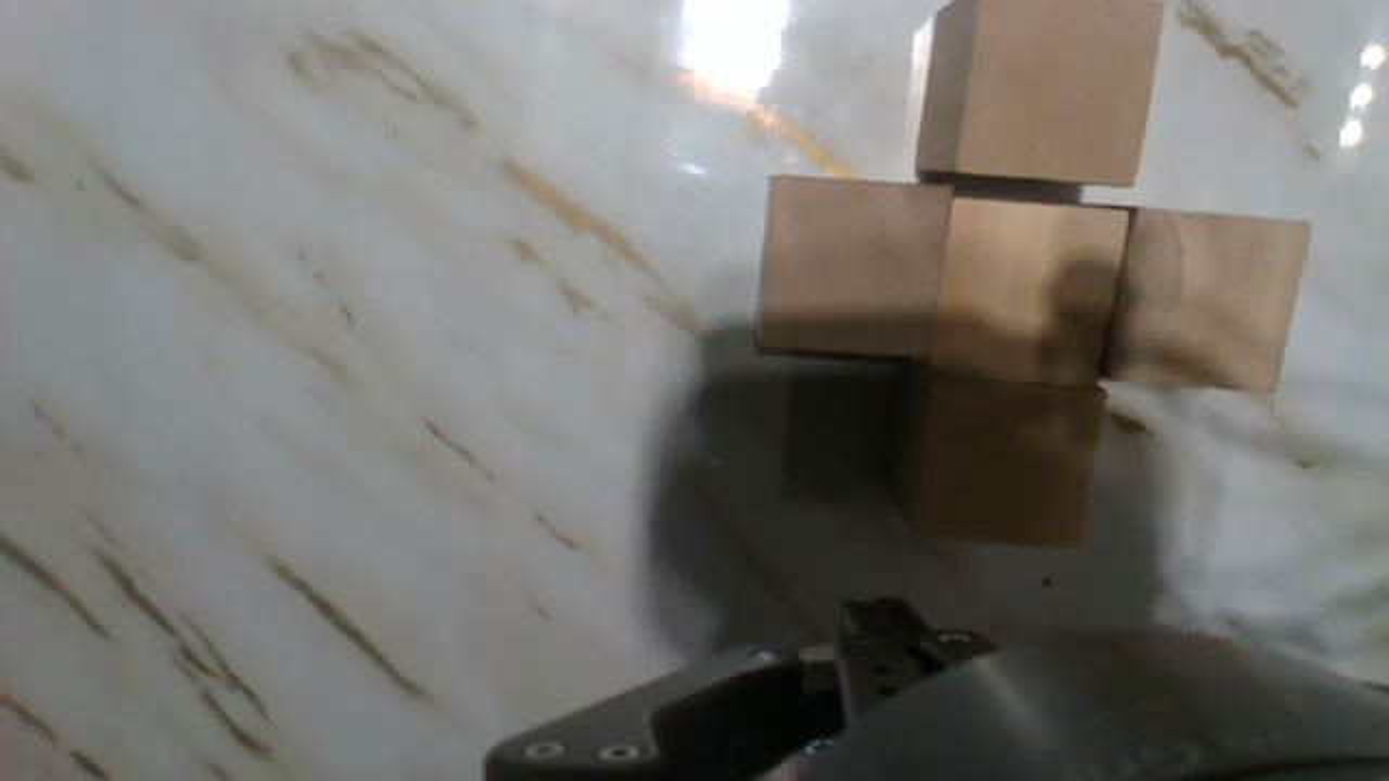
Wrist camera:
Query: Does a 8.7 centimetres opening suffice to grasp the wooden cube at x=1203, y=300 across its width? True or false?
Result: True
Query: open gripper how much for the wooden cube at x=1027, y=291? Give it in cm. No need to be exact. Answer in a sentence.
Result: The wooden cube at x=1027, y=291 measures 6 centimetres across.
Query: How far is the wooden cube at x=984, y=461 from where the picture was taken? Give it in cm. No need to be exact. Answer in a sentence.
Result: From the lens, the wooden cube at x=984, y=461 is about 34 centimetres away.
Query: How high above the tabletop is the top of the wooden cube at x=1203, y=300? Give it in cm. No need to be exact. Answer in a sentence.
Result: The top of the wooden cube at x=1203, y=300 is 6 centimetres above the tabletop.
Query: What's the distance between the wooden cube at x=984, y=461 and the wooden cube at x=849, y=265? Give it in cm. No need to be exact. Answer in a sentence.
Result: In the real scene, the wooden cube at x=984, y=461 and the wooden cube at x=849, y=265 are separated by 8 centimetres, point to point.
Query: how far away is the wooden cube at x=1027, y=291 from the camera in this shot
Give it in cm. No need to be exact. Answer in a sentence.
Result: The estimated depth of the wooden cube at x=1027, y=291 from the camera is 33 centimetres.
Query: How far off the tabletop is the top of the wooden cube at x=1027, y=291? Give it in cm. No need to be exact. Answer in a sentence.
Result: The top of the wooden cube at x=1027, y=291 is 6 centimetres above the tabletop.
